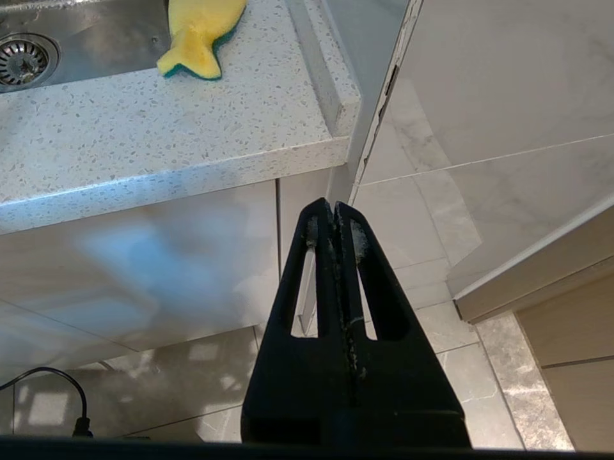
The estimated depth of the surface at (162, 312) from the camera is seventy-two centimetres.
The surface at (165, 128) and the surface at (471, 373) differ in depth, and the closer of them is the surface at (165, 128).
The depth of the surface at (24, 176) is twenty-eight centimetres.
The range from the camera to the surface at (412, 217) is forty-six centimetres.
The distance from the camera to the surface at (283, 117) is thirty centimetres.
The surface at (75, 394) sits ninety-seven centimetres from the camera.
